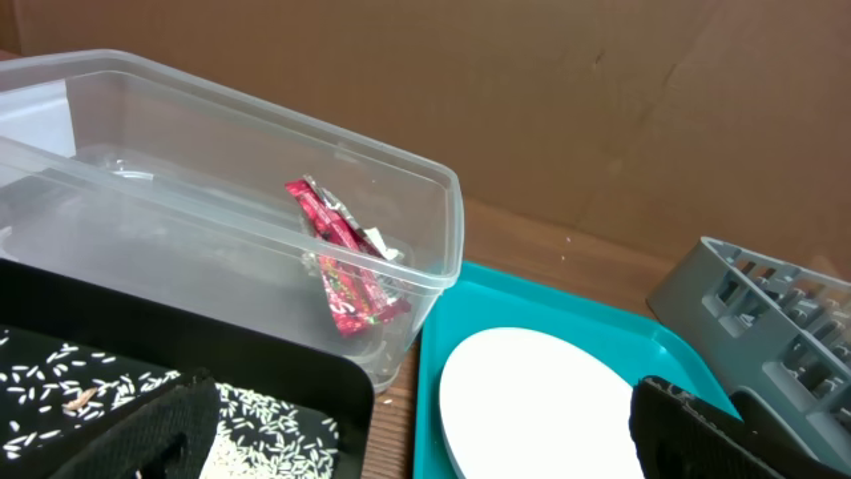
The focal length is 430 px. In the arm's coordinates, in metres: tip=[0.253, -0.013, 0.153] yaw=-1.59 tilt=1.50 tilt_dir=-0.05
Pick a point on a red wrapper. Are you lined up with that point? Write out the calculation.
Red wrapper: at (362, 305)
Where the gripper would land if lowered vertically: below the picture
Offset right in the picture ≈ -0.006 m
Offset up in the picture ≈ 0.134 m
Picture right, in the arm's axes = (cos(yaw), sin(yaw)) = (cos(-1.59), sin(-1.59)) = (-0.019, -1.000)
Picture up, in the arm's axes = (-sin(yaw), cos(yaw)) = (1.000, -0.019)
Move = offset right × picture right + offset up × picture up = -0.006 × (-0.019, -1.000) + 0.134 × (1.000, -0.019) = (0.134, 0.003) m
Goal = tip + move = (0.253, -0.013) + (0.134, 0.003) = (0.387, -0.010) m
Length of the move = √(0.134² + 0.003²) = 0.134 m
Lined up (within 0.02 m)? 0.134 ≥ 0.02, so no
